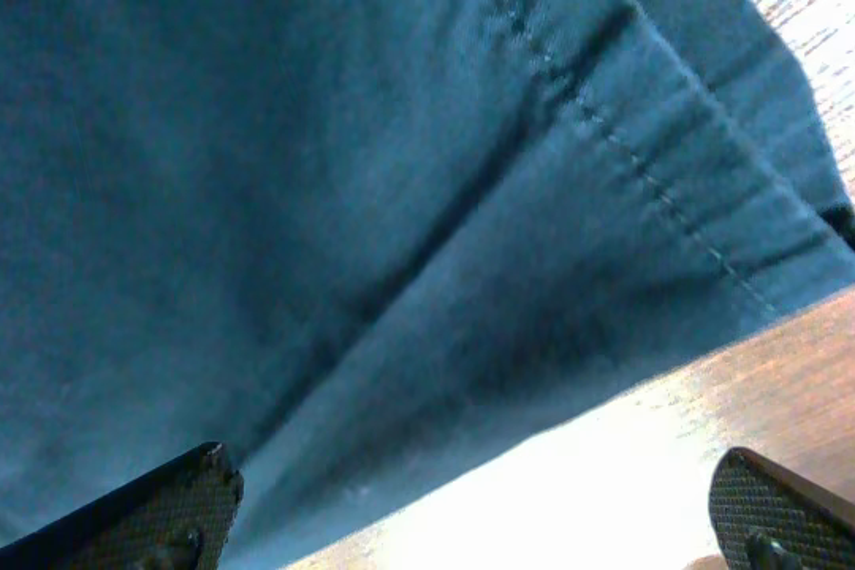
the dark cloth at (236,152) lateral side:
left
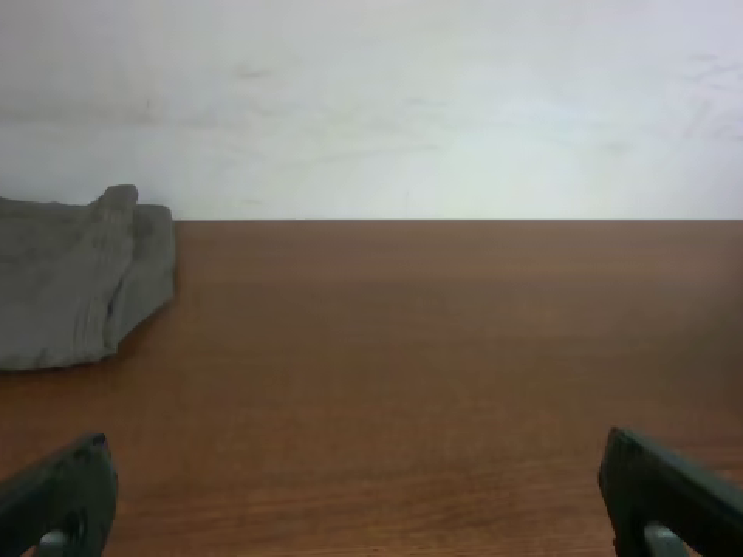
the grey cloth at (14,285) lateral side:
left
